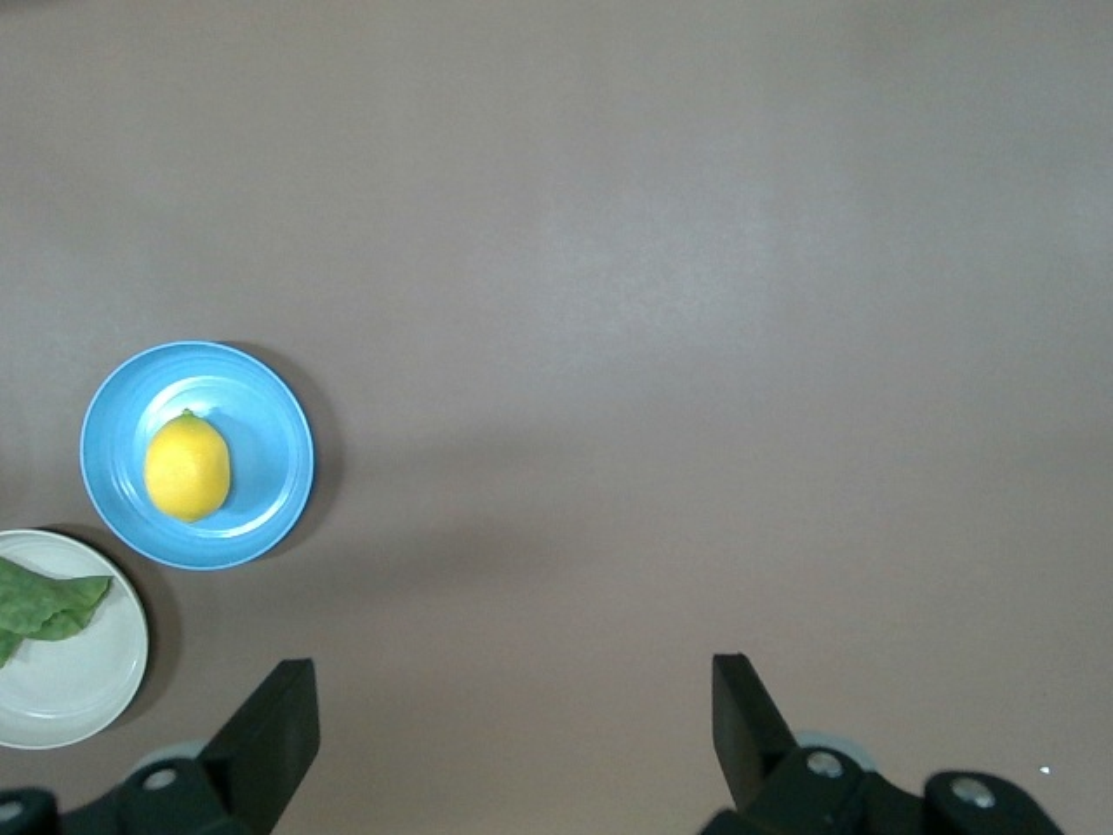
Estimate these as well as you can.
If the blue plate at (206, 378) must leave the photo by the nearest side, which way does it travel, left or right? left
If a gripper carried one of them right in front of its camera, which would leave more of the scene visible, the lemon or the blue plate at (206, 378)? the lemon
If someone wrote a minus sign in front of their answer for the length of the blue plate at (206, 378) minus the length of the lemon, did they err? yes
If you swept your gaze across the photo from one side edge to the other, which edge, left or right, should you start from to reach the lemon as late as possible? right
